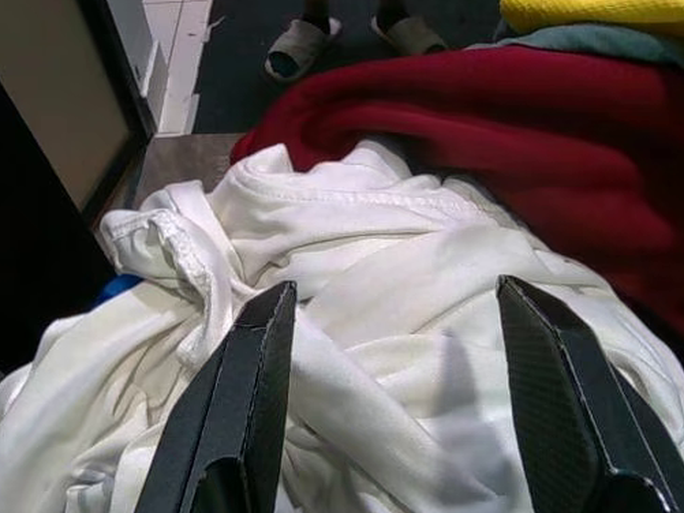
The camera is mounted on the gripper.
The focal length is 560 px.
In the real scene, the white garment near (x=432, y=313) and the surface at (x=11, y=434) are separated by 13.8 cm, point to point.
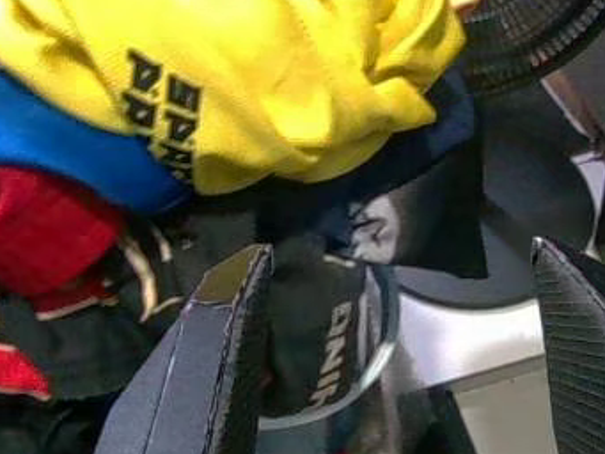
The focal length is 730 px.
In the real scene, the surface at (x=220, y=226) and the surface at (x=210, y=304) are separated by 23.8 cm, point to point.
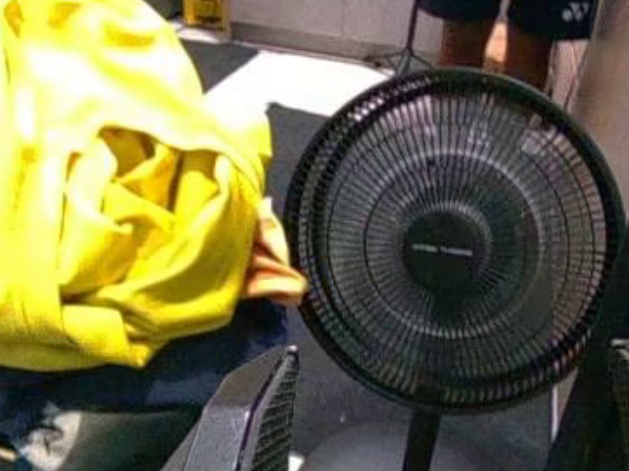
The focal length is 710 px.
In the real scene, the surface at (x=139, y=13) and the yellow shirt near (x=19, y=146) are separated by 17.2 cm, point to point.
